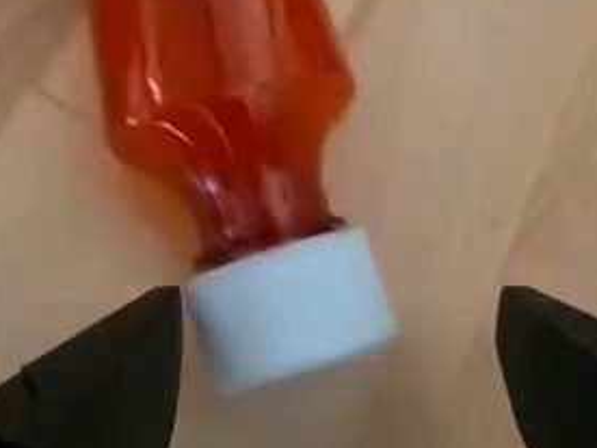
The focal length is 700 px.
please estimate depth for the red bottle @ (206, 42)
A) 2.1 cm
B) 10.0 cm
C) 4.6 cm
B
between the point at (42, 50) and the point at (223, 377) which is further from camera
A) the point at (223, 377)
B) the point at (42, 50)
B
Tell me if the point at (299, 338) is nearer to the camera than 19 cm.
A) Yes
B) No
A
